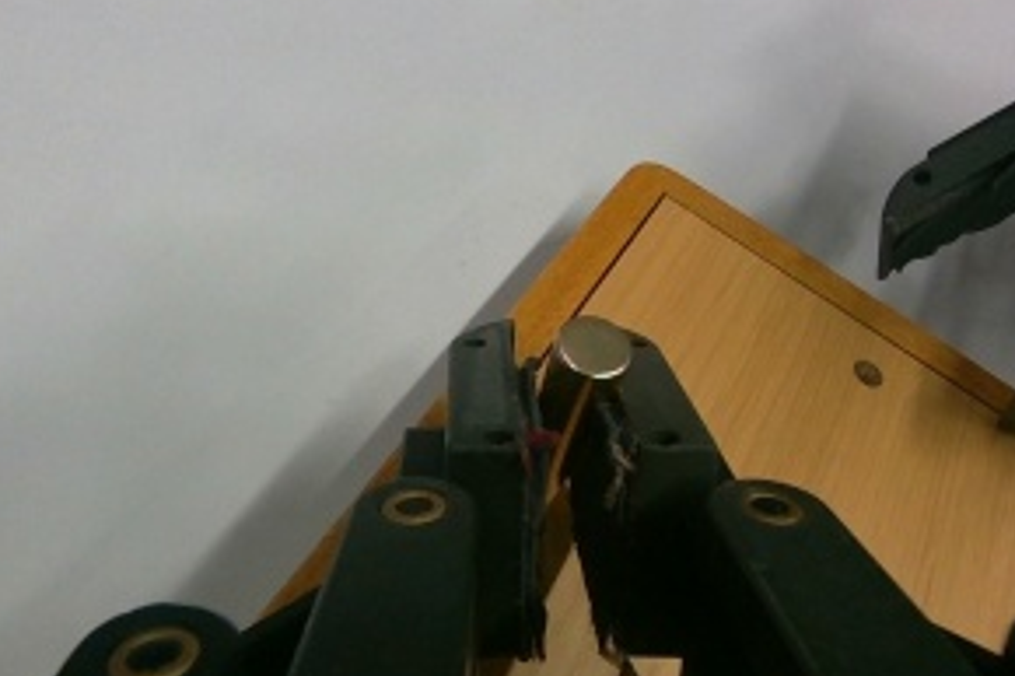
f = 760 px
Question: The small metal cylinder — real length? Roughly is fine.
Answer: 14 millimeters

Question: what depth is the small metal cylinder at
Roughly is fine.
Answer: 88 millimeters

